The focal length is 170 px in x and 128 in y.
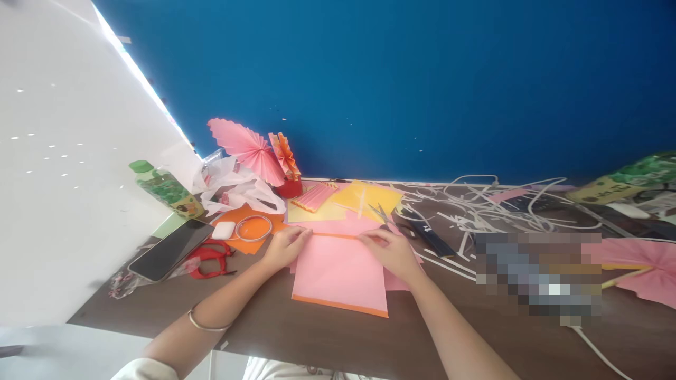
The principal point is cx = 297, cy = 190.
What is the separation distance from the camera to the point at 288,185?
466 millimetres

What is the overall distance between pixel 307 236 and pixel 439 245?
27.4cm

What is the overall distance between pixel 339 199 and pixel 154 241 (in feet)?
1.564

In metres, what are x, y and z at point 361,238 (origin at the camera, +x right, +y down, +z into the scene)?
(0.117, 0.117, 0.306)

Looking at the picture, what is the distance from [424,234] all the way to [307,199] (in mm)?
287

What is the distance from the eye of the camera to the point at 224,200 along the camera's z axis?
1.404 feet

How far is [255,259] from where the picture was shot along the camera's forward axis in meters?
0.350

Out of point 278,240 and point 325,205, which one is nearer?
point 278,240

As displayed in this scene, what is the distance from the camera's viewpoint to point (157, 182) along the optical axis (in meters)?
0.332

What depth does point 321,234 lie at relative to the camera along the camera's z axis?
0.317 m

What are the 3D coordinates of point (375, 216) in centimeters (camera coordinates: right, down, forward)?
(19.4, 9.0, 41.8)

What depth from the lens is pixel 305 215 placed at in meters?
0.434

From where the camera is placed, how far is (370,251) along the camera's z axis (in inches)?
11.66

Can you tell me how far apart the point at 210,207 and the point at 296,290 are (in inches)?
10.65

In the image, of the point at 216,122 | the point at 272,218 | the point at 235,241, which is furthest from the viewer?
the point at 272,218

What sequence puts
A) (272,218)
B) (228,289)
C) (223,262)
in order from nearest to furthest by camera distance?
(228,289) → (223,262) → (272,218)

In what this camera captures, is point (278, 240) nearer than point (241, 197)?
Yes

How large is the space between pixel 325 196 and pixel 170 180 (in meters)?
0.372

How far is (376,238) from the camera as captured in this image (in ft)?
1.035

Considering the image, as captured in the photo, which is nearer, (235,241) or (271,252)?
(271,252)

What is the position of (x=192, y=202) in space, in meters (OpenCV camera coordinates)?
(-0.256, 0.043, 0.409)

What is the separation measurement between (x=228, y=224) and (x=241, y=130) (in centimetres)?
28.5

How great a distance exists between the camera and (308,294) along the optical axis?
0.292 m
